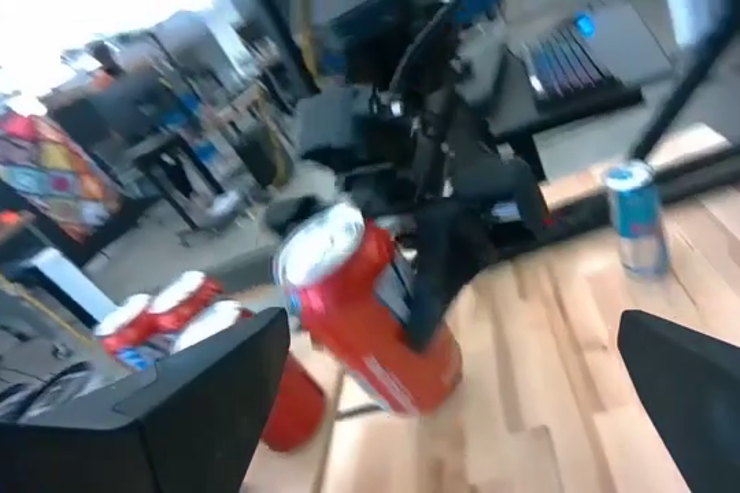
Which direction, left or right in the image, do you nudge the red can at (x=343, y=269) to move it nearer the silver-and-blue can at (x=628, y=180)? Answer: right
If this image loads line by line from the top down, which of the red can at (x=343, y=269) or the silver-and-blue can at (x=628, y=180) appears on screen first? Answer: the silver-and-blue can
From the middle of the image, which direction, right or left, should a sideways sweep go so that it reaches the border having never met the silver-and-blue can at (x=628, y=180)? Answer: left
If you swept your eyes up from the bottom edge of the picture, which of the silver-and-blue can at (x=628, y=180) or the red can at (x=343, y=269) would you come to first? Answer: the red can
